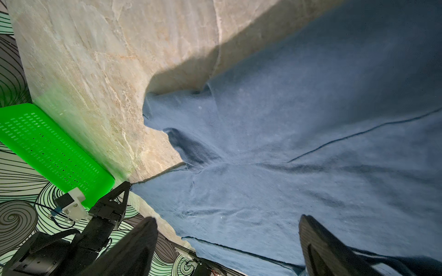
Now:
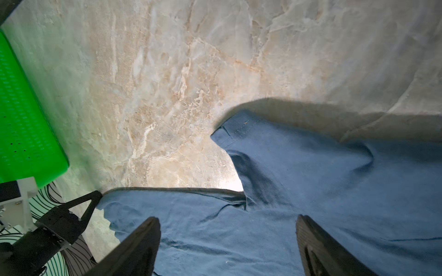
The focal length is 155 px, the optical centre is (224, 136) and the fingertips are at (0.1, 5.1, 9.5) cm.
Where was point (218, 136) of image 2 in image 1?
[145, 122]
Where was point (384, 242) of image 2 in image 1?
[290, 165]
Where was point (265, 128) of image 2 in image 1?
[154, 103]
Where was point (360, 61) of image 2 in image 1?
[174, 7]
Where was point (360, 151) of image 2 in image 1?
[204, 93]
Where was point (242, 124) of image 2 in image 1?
[148, 106]
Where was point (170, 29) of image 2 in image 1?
[81, 54]
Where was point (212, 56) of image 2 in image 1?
[110, 61]
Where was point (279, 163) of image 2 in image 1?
[186, 126]
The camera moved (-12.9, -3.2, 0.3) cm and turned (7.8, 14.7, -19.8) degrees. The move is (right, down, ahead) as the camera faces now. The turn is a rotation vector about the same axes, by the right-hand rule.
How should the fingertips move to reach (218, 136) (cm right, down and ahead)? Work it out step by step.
Same point in image 1: (145, 122)
Lens distortion: small
Without the rotation = (145, 122) rotated by (-7.8, -14.7, 19.8) degrees = (97, 104)
Disparity in x = 97 - 218 = -121 px
Pixels from centre = 97 - 224 = -127 px
Depth = (focal length * move right - pixels from centre * move ahead) / disparity = (155 * (-12.9) - (-127) * 0.3) / (-121) = (-1999.5 - (-38.1)) / (-121) = -1961.4 / (-121) = 16.2 cm
Right of the camera = (x - centre x) * depth / focal length = (218 - 224) * 16.2 / 155 = -0.6 cm
Down from the camera = (y - centre y) * depth / focal length = (136 - 136) * 16.2 / 155 = 0.0 cm
From the fingertips = (right, down, depth) - fingertips = (-0.6, 0.0, 16.2) - (0.1, 5.1, 9.5) = (-0.7, -5.1, 6.7) cm
Between the fingers? no
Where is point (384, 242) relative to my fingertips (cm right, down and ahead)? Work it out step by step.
Same point in image 1: (290, 165)
Lens distortion: small
Without the rotation = (290, 165) rotated by (-7.8, -14.7, 19.8) degrees = (233, 199)
Disparity in x = 233 - 384 = -151 px
Pixels from centre = 233 - 224 = 9 px
Depth = (focal length * move right - pixels from centre * move ahead) / disparity = (155 * (-12.9) - 9 * 0.3) / (-151) = (-1999.5 - 2.7) / (-151) = -2002.2 / (-151) = 13.3 cm
Right of the camera ≈ 13.8 cm
Down from the camera ≈ 8.6 cm
From the fingertips = (right, down, depth) - fingertips = (13.8, 8.6, 13.3) - (0.1, 5.1, 9.5) = (13.7, 3.5, 3.8) cm
Between the fingers? no
